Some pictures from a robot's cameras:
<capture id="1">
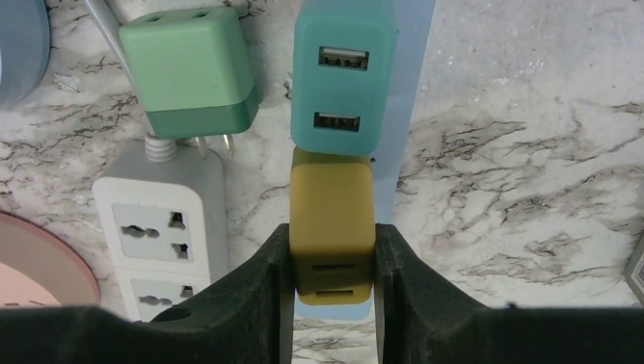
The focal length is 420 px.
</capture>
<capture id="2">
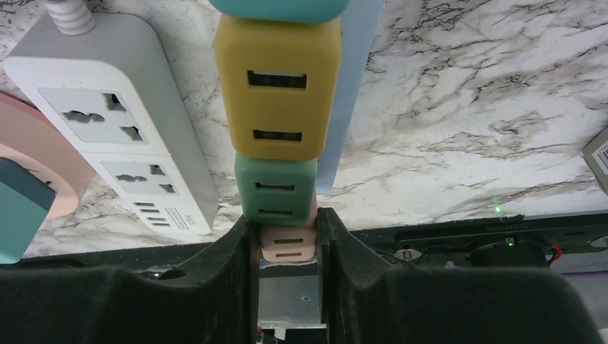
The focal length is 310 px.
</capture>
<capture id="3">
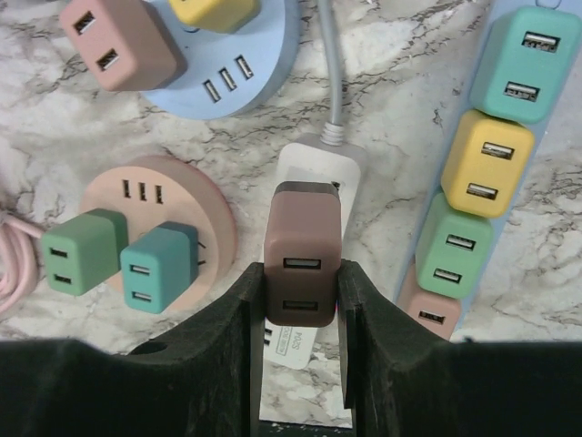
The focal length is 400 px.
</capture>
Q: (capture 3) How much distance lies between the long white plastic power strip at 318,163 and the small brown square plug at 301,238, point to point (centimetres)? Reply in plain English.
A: Looks like 10.1 cm.
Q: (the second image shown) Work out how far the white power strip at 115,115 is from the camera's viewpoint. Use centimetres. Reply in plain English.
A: The white power strip at 115,115 sits about 13.5 cm away.
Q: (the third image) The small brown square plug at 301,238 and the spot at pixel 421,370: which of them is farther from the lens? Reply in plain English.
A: The more distant is the small brown square plug at 301,238.
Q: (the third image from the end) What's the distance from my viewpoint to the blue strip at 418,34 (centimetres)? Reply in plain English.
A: It's 14.3 cm away.
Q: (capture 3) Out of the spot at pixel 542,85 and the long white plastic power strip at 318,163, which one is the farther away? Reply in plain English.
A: The long white plastic power strip at 318,163 is the more distant one.
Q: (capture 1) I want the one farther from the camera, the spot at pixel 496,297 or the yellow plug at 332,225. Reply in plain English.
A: The more distant is the spot at pixel 496,297.
